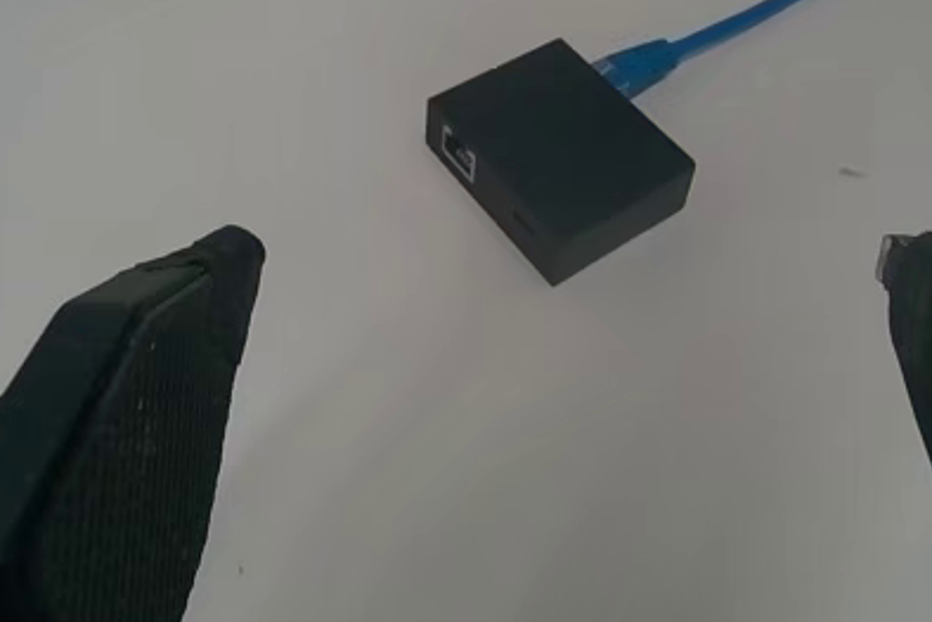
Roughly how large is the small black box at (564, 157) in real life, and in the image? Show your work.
Actual size: about 5.3 cm
Opposite edges: (488, 72), (632, 234)
Size in the image = sqrt((632 - 488)^2 + (234 - 72)^2) = 217 px
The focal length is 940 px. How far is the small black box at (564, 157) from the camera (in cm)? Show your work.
Distance = focal length * actual size / size in the image = 940 * 5.3 / 217 = 23.0 cm
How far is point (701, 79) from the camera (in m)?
0.261
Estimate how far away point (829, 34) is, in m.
0.272
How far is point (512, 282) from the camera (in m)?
0.222
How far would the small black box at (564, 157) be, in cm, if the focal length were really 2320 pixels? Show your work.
Distance = focal length * actual size / size in the image = 2320 * 5.3 / 217 = 56.7 cm
